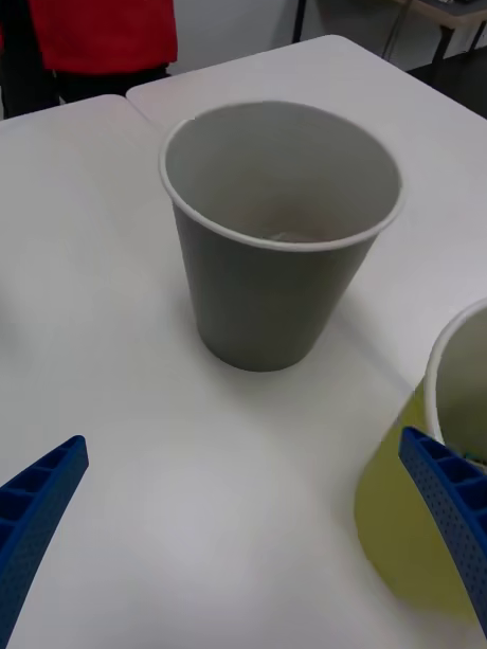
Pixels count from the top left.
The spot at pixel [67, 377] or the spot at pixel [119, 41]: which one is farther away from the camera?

The spot at pixel [119, 41].

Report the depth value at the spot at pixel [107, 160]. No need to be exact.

691 mm.

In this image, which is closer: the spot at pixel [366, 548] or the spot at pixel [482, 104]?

The spot at pixel [366, 548].

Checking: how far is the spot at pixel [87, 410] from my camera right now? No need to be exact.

441 mm.

